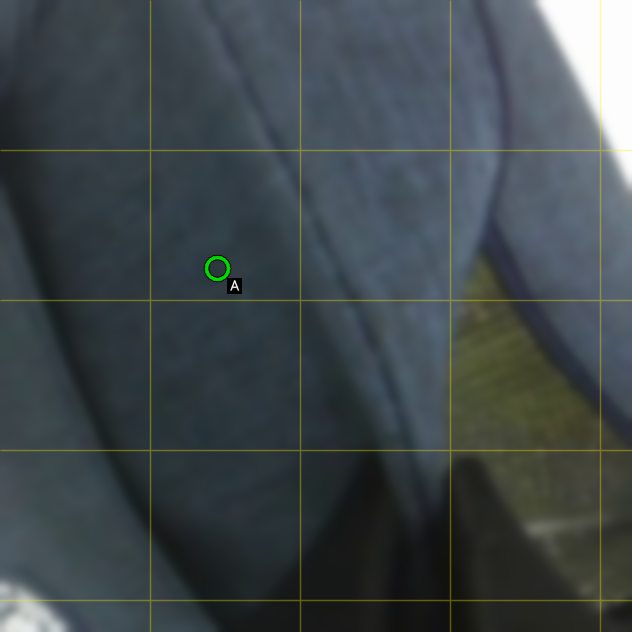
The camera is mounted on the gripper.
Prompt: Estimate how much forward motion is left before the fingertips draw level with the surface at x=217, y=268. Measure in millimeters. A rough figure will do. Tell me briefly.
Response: 5 mm forward.

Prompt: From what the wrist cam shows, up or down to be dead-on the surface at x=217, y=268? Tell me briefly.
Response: The gripper should go up.

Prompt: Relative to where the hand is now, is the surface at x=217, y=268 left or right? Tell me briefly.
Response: The answer is left.

